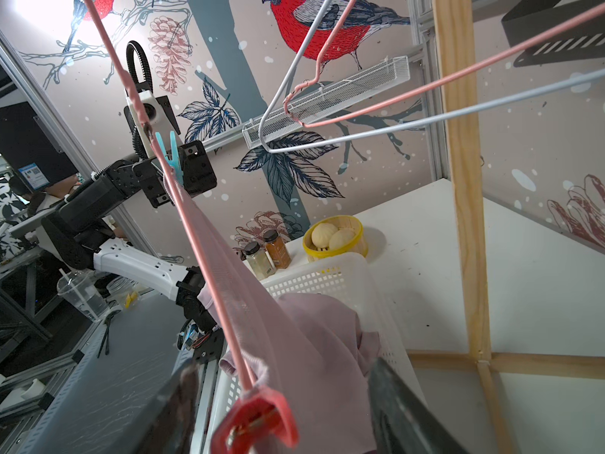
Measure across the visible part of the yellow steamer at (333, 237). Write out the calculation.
True size ≈ 16.9 cm
Endpoints: (303, 240), (363, 235)
Size in the image = √((363 - 303)² + (240 - 235)²) = 60 px
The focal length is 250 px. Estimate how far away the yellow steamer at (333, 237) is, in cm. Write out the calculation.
Depth = focal length × true size / size in the image = 250 × 16.9 / 60 = 70.4 cm
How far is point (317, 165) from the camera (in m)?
0.838
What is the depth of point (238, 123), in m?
0.774
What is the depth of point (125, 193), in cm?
47.1
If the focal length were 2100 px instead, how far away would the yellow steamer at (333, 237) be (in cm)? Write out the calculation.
Depth = focal length × true size / size in the image = 2100 × 16.9 / 60 = 591.5 cm
